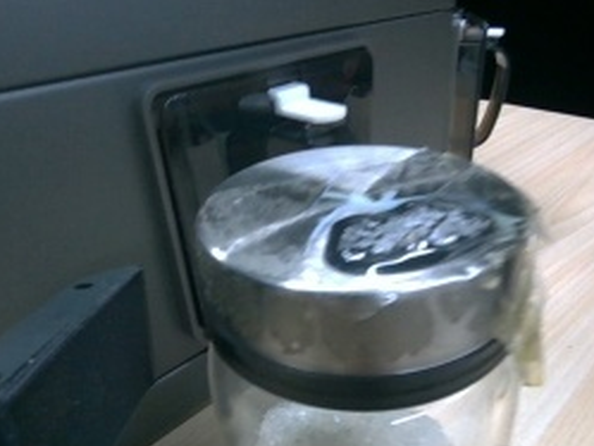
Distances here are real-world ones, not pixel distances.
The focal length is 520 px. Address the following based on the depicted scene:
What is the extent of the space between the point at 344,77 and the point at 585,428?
15.1cm

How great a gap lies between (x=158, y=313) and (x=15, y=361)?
88 millimetres

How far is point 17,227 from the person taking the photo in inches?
4.59

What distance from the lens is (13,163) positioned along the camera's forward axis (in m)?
0.11

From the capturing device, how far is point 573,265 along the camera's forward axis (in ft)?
0.88

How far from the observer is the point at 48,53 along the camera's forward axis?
11.3 centimetres

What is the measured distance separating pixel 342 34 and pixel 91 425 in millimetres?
138

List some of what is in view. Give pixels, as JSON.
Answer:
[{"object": "glass jar", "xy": [370, 351]}]

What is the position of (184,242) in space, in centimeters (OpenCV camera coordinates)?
(-3.1, 0.6, 15.0)

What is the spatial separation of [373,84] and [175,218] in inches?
3.50

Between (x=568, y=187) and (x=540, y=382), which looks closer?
(x=540, y=382)

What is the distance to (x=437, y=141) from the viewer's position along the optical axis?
0.762ft

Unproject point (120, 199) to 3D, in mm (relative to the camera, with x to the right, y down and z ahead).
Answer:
(-43, -6, 132)

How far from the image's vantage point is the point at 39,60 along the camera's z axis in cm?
11.2

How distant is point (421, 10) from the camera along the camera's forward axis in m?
0.19

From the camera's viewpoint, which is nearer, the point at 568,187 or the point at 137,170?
the point at 137,170

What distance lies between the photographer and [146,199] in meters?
0.14

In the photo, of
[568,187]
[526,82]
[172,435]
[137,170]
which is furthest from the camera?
[526,82]
